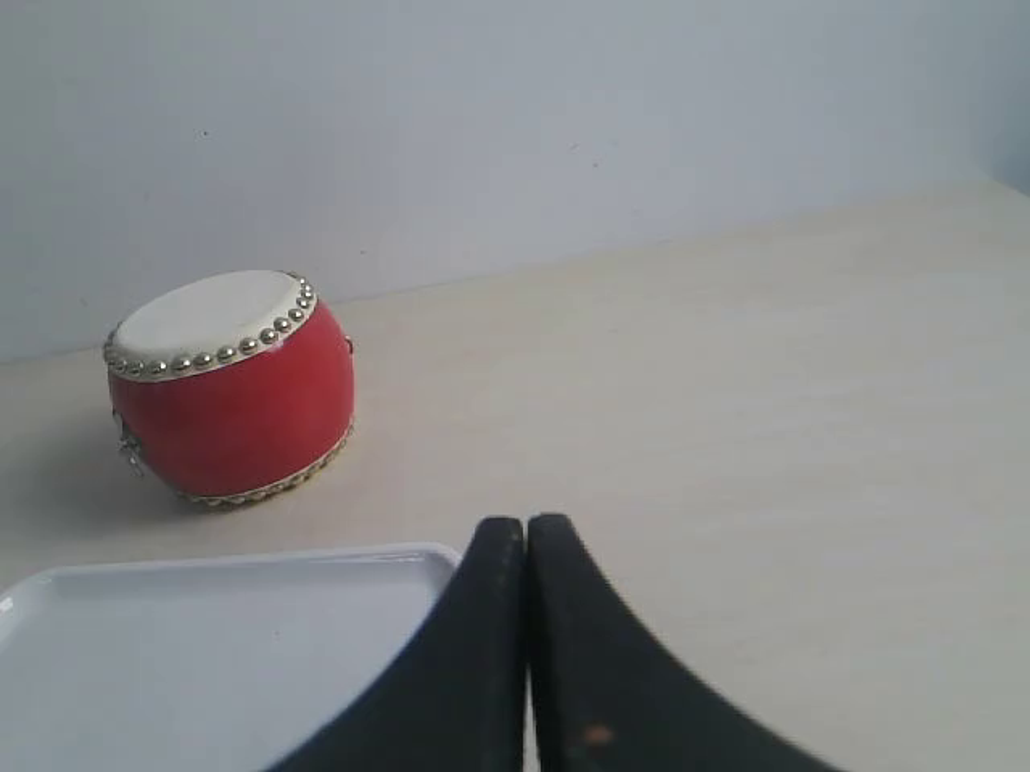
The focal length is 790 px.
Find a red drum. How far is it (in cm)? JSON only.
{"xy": [232, 388], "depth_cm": 42.4}
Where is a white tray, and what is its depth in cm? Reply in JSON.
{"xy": [193, 660], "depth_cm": 36.4}
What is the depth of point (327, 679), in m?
0.34
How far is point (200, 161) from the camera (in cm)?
64.6
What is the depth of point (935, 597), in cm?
33.1
